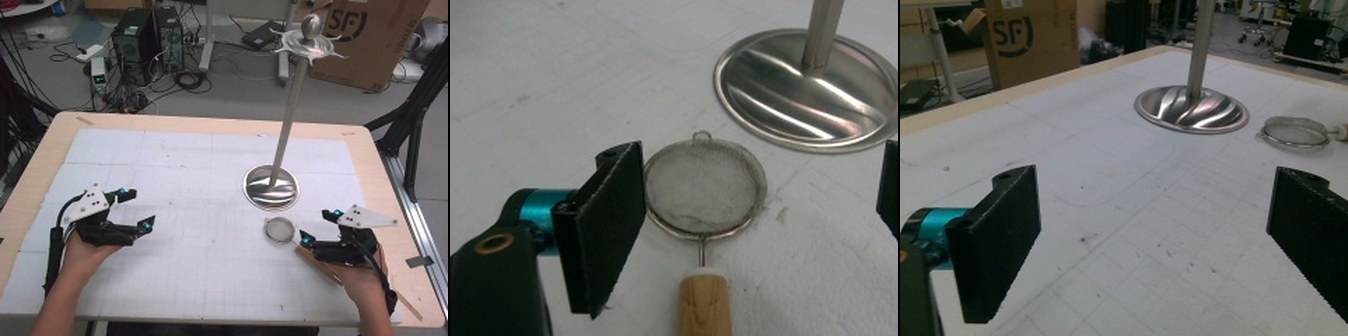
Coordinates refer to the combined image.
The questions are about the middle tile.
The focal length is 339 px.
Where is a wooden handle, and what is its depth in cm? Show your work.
Position in the image: (704, 307)
Opposite edges: (677, 303), (729, 303)
Apparent span = 729 - 677 = 52 px
Actual span ≈ 2.2 cm
Depth = focal length × actual span / apparent span = 339 × 2.2 / 52 = 14.3 cm
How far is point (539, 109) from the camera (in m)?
0.235
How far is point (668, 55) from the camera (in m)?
0.281
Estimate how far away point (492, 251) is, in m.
0.059
